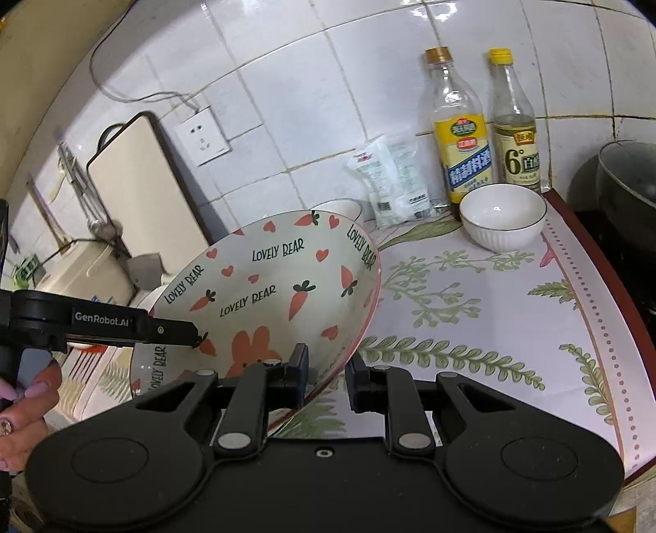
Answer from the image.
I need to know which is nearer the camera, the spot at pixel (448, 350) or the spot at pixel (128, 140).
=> spot at pixel (448, 350)
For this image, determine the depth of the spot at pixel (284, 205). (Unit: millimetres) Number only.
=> 559
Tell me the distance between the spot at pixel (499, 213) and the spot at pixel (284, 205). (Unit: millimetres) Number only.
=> 373
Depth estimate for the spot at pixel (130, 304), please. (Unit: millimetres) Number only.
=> 688
